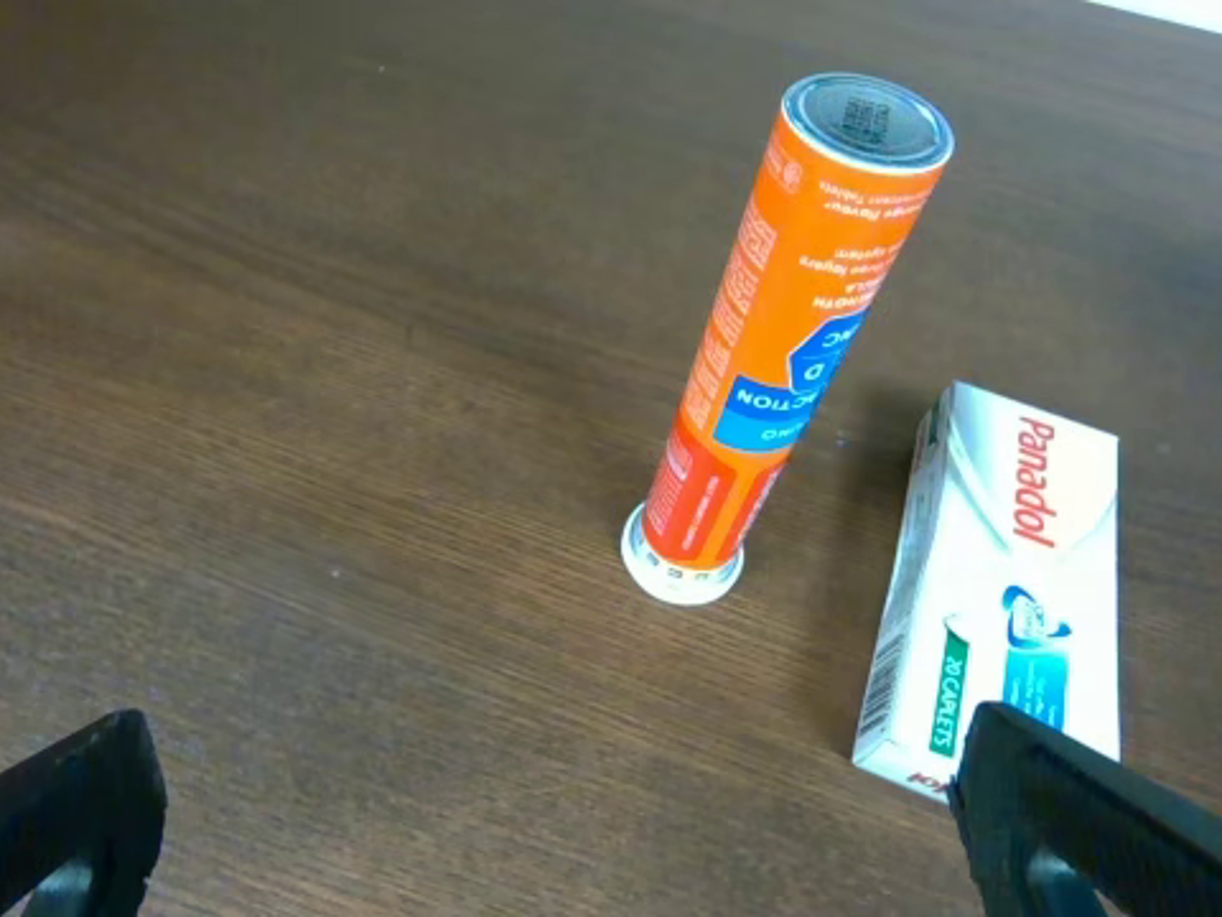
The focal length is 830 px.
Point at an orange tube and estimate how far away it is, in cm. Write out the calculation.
Location: (793, 322)
Opposite edges: (710, 308), (835, 371)
Span in the image = √((835 − 710)² + (371 − 308)²) = 140 px
Real span ≈ 2.7 cm
Distance = focal length × real span / span in the image = 830 × 2.7 / 140 = 16.0 cm
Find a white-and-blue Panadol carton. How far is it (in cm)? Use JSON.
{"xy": [1001, 612], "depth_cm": 20.7}
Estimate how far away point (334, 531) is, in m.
0.233
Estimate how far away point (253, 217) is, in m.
0.307
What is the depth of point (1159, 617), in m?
0.244
